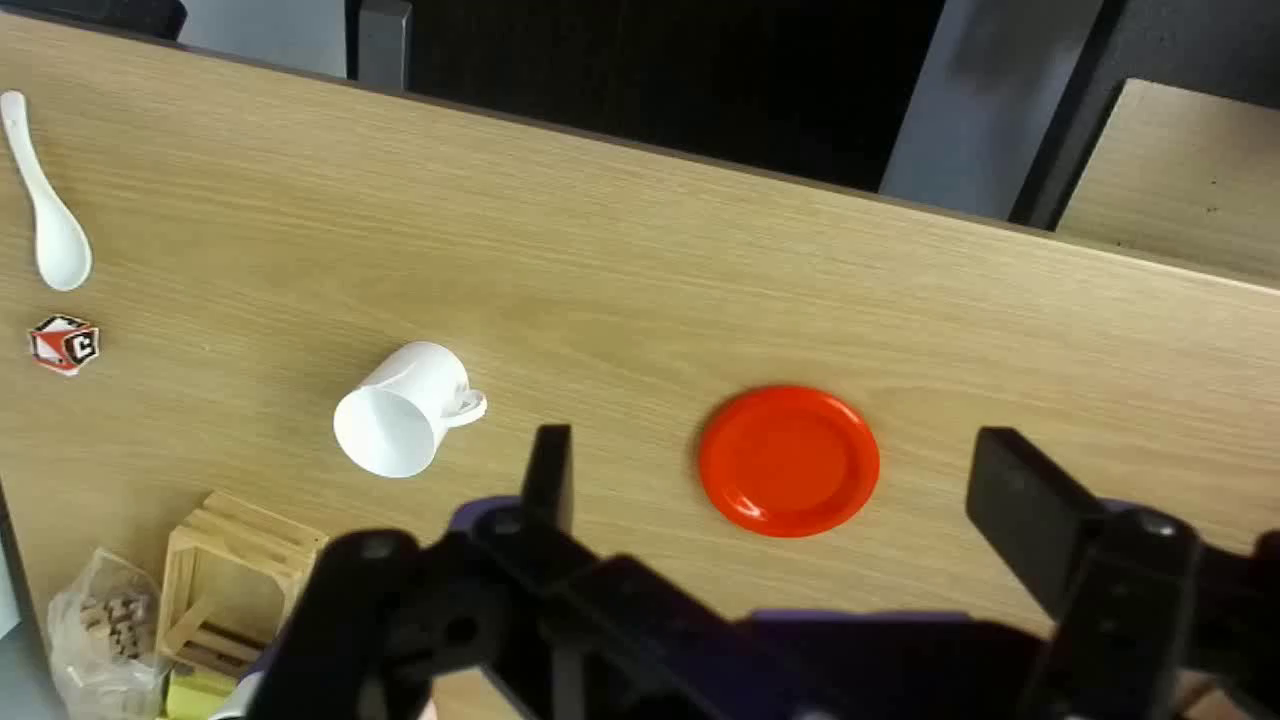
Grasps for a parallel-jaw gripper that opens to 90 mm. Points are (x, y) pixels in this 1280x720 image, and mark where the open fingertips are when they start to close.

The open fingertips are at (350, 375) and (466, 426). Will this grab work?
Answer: Yes

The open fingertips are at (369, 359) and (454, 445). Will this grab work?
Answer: Yes

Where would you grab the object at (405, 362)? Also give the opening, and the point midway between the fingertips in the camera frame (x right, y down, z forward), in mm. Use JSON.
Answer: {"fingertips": [[348, 375], [452, 449]], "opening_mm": 90, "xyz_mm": [-172, 35, 529]}

